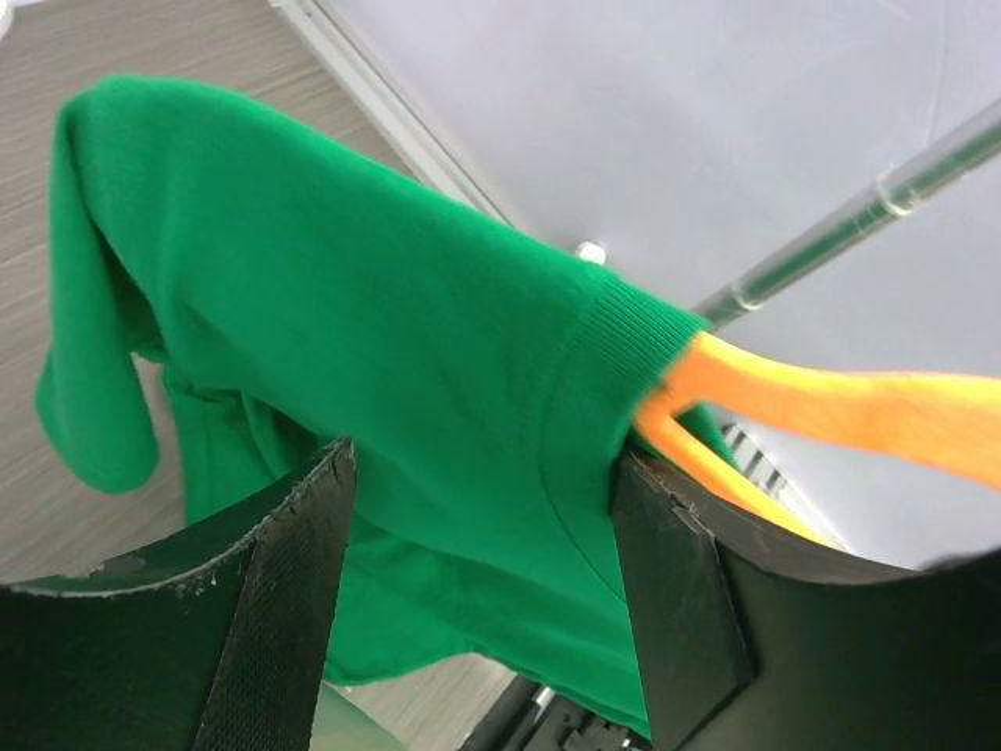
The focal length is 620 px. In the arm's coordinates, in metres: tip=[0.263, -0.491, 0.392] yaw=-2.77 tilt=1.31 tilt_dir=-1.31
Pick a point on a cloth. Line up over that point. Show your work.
Cloth: at (318, 301)
Where the gripper would land: (467, 468)
Error right in the image ≈ -0.042 m
Error up in the image ≈ 0.037 m
Image right, in the arm's axes = (cos(yaw), sin(yaw)) = (cos(-2.77), sin(-2.77)) = (-0.932, -0.363)
Image up, in the arm's axes = (-sin(yaw), cos(yaw)) = (0.363, -0.932)
Move = error right · image right + error up · image up = -0.042 · (-0.932, -0.363) + 0.037 · (0.363, -0.932) = (0.053, -0.019) m
New position = tip + move = (0.263, -0.491) + (0.053, -0.019) = (0.316, -0.510) m
Distance to move = √(0.053² + (-0.019)²) = 0.056 m
Lined up before the move (within 0.02 m)? 0.056 ≥ 0.02, so no
